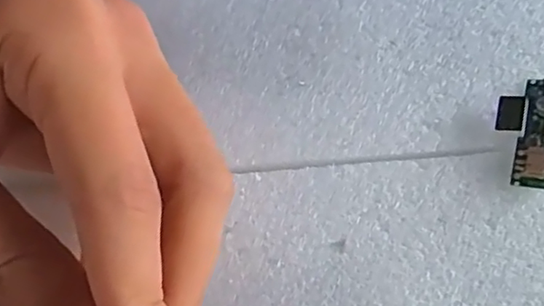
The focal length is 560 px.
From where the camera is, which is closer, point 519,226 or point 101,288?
point 101,288

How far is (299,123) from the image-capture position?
185mm

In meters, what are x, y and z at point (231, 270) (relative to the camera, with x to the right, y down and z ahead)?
(-0.012, 0.036, 0.170)

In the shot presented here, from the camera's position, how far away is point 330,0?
197mm

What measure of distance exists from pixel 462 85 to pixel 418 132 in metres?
0.02

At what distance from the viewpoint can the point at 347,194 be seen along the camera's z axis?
0.581 feet

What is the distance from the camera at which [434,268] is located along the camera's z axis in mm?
170

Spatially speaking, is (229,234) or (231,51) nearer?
(229,234)

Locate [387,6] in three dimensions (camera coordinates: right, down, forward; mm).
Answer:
(40, -51, 197)

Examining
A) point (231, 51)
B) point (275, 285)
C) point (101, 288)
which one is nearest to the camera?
point (101, 288)

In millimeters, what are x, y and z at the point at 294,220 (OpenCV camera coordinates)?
(7, 21, 174)

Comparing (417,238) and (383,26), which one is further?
(383,26)

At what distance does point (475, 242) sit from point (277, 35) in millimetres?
94

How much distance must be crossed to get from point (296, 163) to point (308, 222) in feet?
0.06

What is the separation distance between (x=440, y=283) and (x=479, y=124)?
0.05 metres

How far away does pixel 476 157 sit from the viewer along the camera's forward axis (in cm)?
18.0

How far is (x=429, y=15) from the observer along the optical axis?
0.645ft

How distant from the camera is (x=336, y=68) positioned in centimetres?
19.0

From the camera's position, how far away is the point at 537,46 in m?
0.19

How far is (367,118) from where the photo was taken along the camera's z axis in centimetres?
18.4

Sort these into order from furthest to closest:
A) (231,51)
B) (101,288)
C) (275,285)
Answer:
1. (231,51)
2. (275,285)
3. (101,288)

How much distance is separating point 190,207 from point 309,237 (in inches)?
2.09

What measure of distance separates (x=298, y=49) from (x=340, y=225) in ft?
0.20
